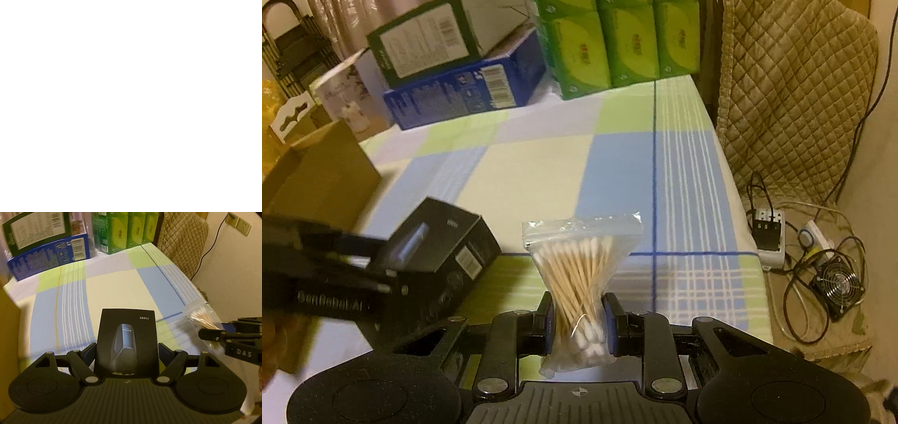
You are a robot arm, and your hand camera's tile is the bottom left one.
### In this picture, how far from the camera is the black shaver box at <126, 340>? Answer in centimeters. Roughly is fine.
approx. 15 cm

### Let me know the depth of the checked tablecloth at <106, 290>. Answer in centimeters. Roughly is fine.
approx. 28 cm

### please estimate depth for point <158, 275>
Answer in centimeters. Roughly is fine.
approx. 33 cm

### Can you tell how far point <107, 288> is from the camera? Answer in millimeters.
approx. 285 mm

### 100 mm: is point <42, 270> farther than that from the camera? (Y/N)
Y

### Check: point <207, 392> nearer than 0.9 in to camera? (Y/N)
N

